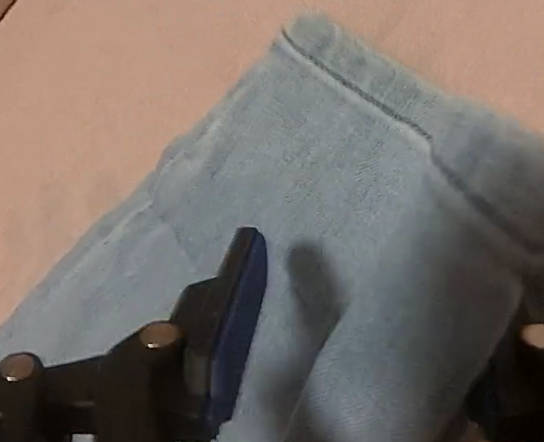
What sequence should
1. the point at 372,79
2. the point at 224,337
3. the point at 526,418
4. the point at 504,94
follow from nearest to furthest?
1. the point at 526,418
2. the point at 224,337
3. the point at 504,94
4. the point at 372,79

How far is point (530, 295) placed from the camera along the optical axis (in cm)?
9.3

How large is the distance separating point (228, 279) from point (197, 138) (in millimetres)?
93

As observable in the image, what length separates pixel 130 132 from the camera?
21.7 centimetres

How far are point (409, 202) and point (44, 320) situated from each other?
0.165 metres

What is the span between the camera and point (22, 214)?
0.827ft

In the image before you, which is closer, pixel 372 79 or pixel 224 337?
pixel 224 337

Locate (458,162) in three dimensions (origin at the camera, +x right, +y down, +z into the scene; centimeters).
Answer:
(4.5, -1.3, 11.2)

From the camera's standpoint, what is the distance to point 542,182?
98mm

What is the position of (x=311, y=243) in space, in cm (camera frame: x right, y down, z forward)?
(1.1, 0.6, 13.4)

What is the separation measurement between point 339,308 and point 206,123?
9.1 centimetres

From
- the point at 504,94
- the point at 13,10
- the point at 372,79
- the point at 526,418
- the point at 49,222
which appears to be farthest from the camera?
the point at 13,10

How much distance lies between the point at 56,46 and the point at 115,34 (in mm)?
87

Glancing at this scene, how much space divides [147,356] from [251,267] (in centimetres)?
3.4

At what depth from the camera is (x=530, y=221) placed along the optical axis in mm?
97

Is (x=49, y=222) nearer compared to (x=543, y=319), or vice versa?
(x=543, y=319)

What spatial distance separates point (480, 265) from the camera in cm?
9.6

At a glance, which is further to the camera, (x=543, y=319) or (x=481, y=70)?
(x=481, y=70)

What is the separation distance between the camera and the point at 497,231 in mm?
99

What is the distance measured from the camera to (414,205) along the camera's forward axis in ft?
0.385

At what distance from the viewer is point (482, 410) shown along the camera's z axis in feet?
0.237

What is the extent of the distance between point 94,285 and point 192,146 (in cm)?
6.8

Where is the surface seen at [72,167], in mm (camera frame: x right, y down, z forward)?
(-103, -23, 236)
